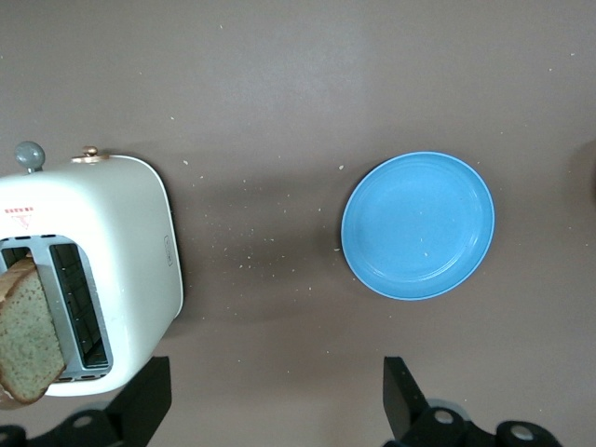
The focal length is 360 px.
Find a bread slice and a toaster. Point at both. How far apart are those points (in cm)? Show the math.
Bread slice: at (32, 362), depth ≈ 30.6 cm
Toaster: at (91, 216), depth ≈ 31.4 cm
Gap across the image ≈ 13.4 cm
Depth gap = 31.4 − 30.6 = 0.8 cm
Distance = √(gap across the image² + depth gap²) = √(13.4² + 0.8²) = 13.4 cm
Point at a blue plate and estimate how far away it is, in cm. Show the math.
Pixel: (419, 221)
Edges: (342, 225), (494, 225)
Size in the image = 494 − 342 = 152 px
True size ≈ 19.8 cm
Depth = focal length × true size ÷ size in the image = 360 × 19.8 ÷ 152 = 46.9 cm
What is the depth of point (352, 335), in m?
0.530
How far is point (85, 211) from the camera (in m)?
0.312
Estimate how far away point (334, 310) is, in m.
0.518
